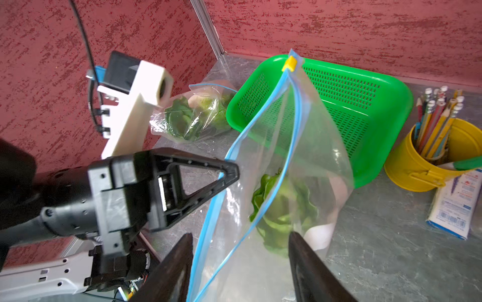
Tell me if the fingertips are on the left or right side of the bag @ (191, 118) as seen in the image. Right
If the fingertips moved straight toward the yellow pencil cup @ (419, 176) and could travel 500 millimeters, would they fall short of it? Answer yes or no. No
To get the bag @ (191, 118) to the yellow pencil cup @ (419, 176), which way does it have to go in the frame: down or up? Down
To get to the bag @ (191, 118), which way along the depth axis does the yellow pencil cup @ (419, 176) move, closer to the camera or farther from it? Farther
